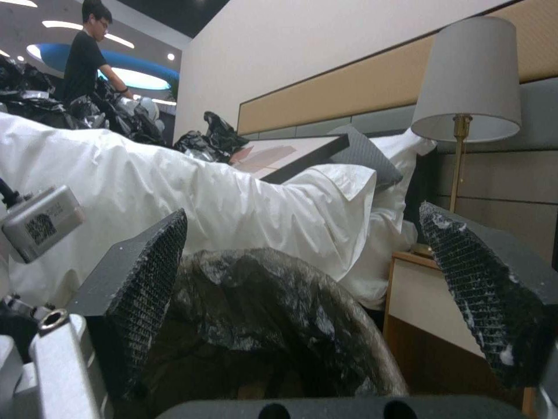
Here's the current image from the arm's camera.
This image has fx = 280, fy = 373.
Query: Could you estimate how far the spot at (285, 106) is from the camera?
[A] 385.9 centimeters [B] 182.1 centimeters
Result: B
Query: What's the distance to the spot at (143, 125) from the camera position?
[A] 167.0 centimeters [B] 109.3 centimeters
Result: B
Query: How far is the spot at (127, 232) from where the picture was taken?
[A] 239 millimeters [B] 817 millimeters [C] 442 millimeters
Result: C
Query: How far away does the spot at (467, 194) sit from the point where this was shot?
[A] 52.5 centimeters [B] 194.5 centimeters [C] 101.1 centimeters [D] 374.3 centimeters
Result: C
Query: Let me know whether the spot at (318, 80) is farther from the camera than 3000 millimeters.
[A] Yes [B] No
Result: B
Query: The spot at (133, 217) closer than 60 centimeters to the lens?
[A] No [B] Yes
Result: B
